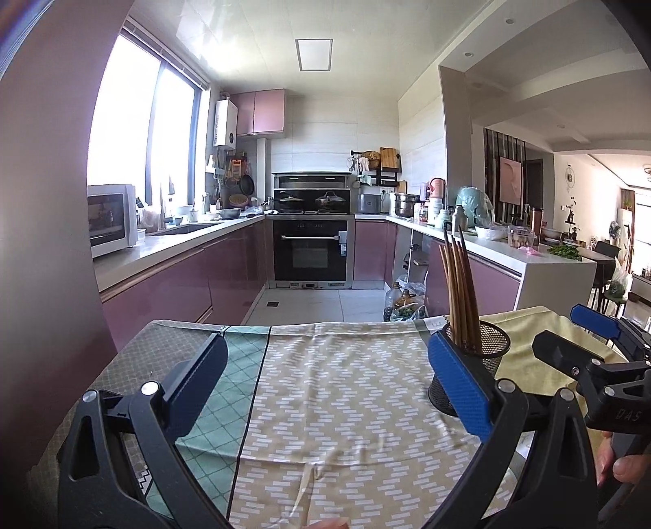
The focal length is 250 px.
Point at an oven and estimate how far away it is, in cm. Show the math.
Location: (311, 250)
Edge pixels: (273, 250), (352, 251)
Size in the image = sqrt((352 - 273)^2 + (251 - 250)^2) = 79 px
Real size ≈ 82.1 cm
Depth = focal length * real size / size in the image = 250 * 82.1 / 79 = 259.8 cm
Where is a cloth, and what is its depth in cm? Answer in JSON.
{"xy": [338, 407], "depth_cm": 27.1}
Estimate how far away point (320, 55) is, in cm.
165.5
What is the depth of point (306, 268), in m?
2.622
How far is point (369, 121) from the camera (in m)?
2.735
